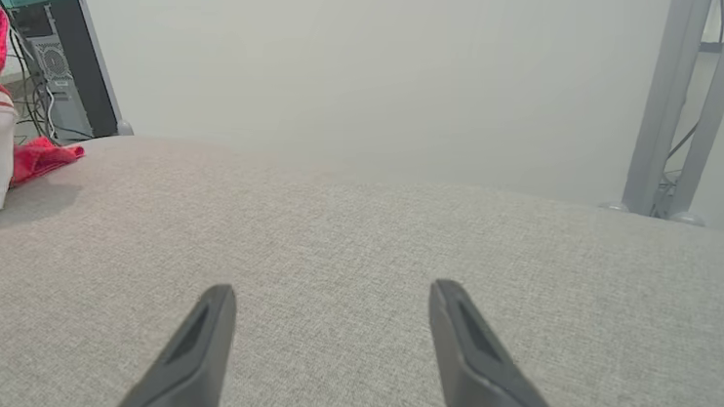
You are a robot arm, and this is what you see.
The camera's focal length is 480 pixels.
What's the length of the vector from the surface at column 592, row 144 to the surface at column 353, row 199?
I'd say 0.370 metres.

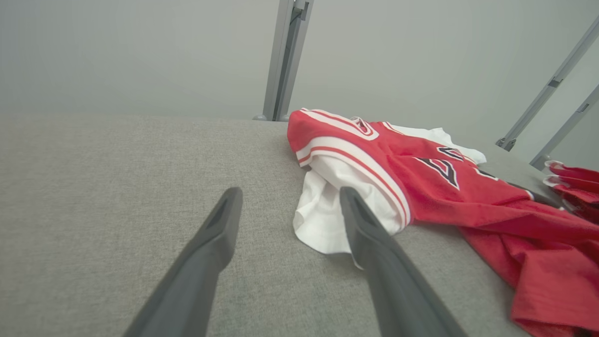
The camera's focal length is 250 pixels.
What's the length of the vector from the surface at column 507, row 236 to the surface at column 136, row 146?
I'd say 0.344 metres.

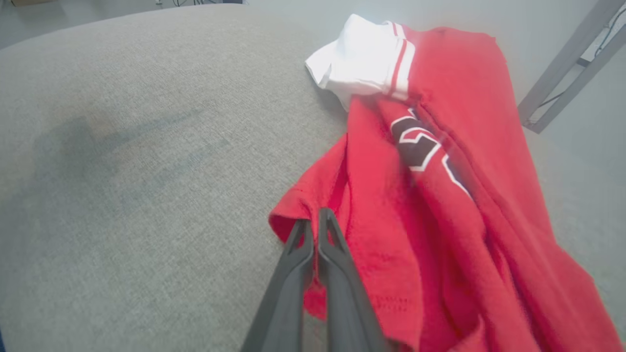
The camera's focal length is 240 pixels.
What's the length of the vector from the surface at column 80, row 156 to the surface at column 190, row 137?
I'd say 0.084 metres.

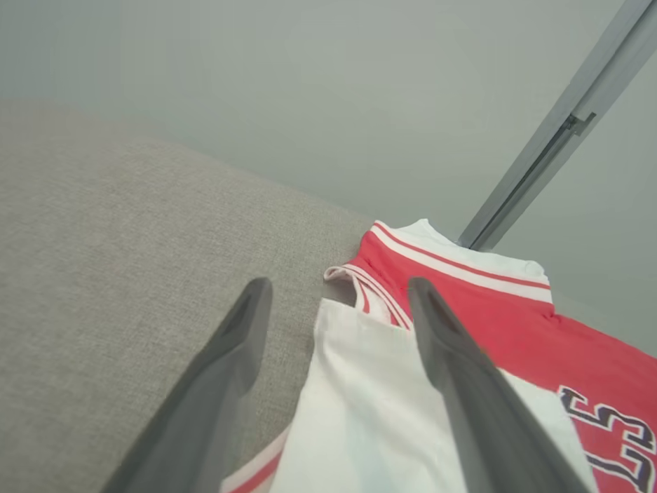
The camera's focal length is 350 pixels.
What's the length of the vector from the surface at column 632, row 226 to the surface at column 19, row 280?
I'd say 0.771 metres.

